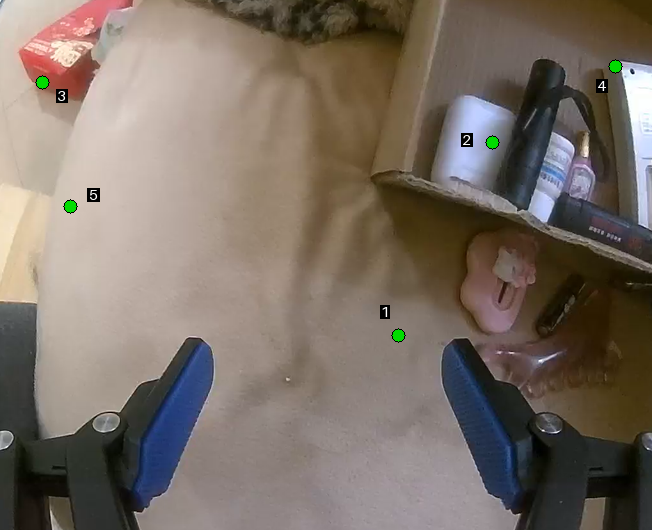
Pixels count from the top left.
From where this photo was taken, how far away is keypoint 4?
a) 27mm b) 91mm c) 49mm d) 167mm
d)

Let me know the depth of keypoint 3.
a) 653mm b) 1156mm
a)

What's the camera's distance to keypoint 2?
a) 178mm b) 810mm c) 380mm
a)

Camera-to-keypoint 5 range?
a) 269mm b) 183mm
b)

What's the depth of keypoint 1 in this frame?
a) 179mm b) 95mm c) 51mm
a)

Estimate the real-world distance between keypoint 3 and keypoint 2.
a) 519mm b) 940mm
b)

